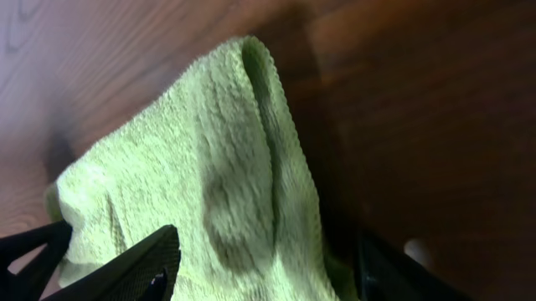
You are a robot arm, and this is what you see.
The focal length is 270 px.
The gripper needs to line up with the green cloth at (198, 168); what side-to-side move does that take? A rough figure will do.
The side offset from the fingertips to the green cloth at (198, 168) works out to 3 cm to the left.
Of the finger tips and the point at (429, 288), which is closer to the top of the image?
The finger tips are closer to the top edge than the point at (429, 288).
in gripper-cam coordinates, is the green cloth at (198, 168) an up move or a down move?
Pointing the TCP at the green cloth at (198, 168) means moving it in the image up.
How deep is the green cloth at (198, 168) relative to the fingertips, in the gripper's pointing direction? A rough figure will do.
Depth-wise, along the approach, the green cloth at (198, 168) lies in front of the fingers by 4 cm.
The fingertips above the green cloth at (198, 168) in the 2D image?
No.
